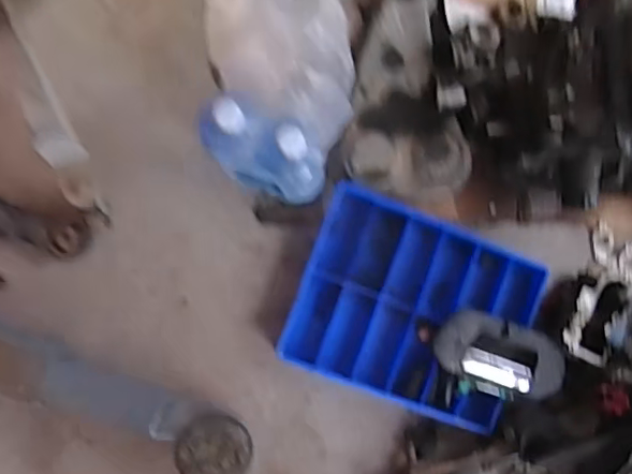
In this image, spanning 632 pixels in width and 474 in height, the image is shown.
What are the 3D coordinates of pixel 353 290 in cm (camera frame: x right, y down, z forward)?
(7.6, 10.8, 117.6)

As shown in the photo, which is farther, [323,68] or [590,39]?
[323,68]

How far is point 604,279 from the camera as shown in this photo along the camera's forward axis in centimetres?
112.8

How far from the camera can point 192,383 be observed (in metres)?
1.155

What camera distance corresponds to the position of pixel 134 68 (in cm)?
120.1

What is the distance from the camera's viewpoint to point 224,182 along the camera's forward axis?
4.031 feet

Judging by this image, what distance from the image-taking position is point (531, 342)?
1117 millimetres

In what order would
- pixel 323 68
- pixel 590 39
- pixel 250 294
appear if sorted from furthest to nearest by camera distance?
pixel 250 294, pixel 323 68, pixel 590 39

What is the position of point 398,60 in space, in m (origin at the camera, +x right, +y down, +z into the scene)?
(0.164, -0.324, 1.221)

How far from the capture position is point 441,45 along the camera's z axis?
4.117ft

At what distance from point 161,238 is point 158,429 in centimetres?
34.3

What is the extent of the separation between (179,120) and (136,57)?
127 millimetres

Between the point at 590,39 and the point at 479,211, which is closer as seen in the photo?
the point at 590,39

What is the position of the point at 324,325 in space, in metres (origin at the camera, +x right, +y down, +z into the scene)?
(0.021, 0.173, 1.161)

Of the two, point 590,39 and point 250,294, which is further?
point 250,294

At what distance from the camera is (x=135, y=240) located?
3.842 ft

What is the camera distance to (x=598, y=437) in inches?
44.86

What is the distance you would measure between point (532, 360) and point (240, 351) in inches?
21.78

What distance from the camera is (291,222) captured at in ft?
4.041

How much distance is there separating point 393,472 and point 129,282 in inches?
24.42

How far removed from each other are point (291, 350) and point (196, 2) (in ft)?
2.104

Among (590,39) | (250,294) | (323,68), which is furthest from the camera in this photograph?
(250,294)

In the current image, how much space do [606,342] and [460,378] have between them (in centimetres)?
28.0
